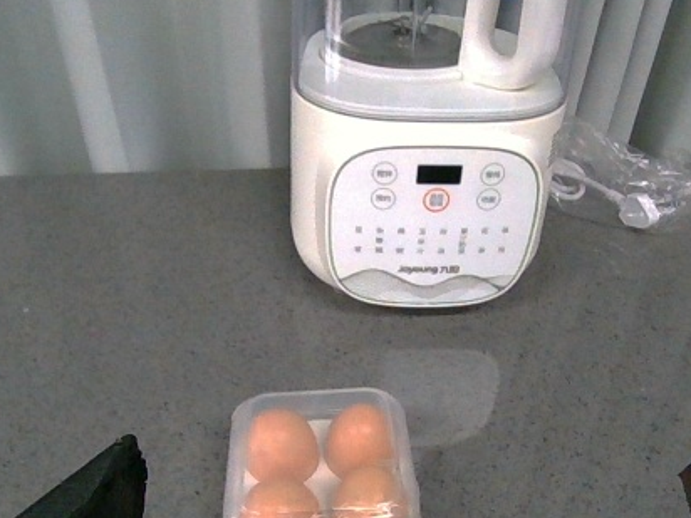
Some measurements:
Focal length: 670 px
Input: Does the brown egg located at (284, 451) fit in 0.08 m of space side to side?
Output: yes
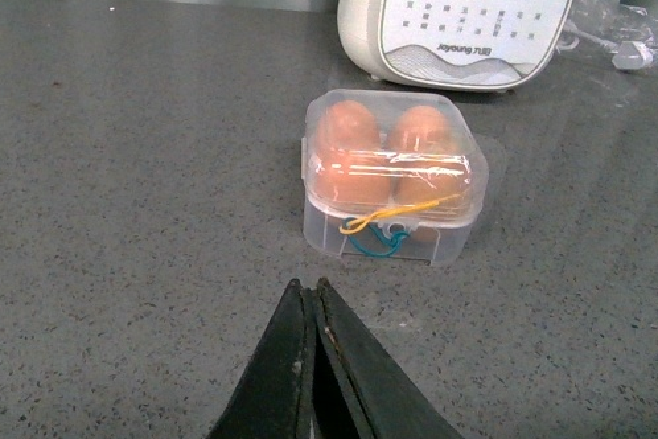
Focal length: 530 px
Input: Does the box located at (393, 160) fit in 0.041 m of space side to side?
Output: no
